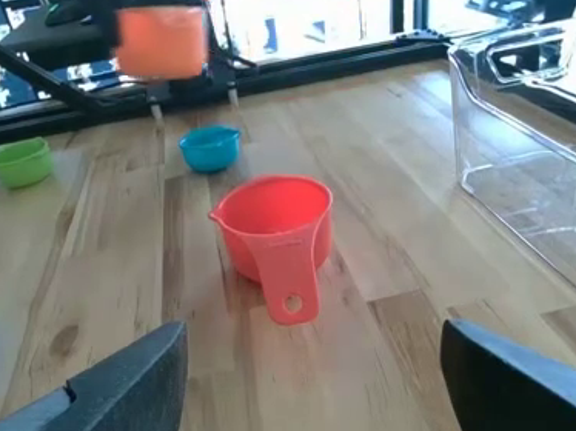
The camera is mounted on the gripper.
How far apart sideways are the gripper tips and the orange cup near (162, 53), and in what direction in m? left: 0.100
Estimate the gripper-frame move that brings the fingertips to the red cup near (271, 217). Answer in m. left: 0.012 / down: 0.050 / forward: 0.268
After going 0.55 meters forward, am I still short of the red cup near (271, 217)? No.
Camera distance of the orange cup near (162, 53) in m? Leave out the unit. 0.399
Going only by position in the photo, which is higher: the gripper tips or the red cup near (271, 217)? The red cup near (271, 217).
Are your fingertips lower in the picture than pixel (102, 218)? Yes.
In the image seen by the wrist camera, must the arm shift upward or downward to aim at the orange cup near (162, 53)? up
